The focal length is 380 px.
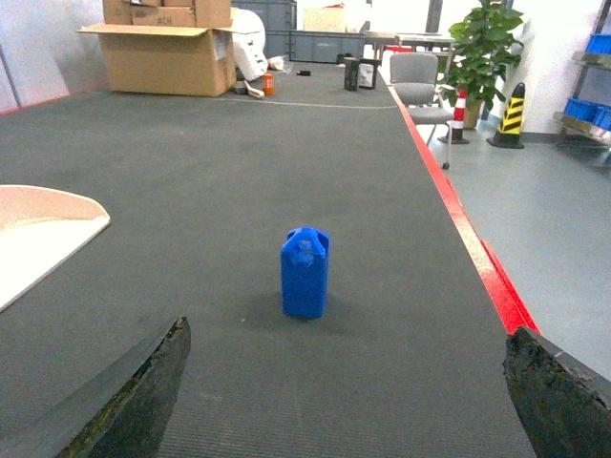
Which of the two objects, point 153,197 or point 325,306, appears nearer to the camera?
point 325,306

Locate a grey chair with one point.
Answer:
[419, 80]

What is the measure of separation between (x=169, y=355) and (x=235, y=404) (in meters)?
0.26

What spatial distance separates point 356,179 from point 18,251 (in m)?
0.58

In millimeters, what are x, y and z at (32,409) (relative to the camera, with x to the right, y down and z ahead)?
(-227, 142, 311)

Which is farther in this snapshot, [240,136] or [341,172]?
[240,136]

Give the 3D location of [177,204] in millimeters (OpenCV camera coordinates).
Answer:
(-234, -55, 667)

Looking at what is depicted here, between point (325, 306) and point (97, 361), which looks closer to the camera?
point (97, 361)

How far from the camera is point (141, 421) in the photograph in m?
0.08

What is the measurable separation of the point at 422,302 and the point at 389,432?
175mm

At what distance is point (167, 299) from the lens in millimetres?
439

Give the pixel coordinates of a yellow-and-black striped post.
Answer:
[508, 114]

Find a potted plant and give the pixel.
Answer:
[486, 43]

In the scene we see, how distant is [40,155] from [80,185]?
0.25 m

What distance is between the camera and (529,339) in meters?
0.09

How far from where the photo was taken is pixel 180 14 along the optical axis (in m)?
1.41

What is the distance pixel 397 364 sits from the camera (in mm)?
361

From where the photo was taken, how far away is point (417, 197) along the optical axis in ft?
2.38

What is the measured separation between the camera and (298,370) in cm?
35.2

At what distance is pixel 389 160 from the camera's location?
0.91 metres
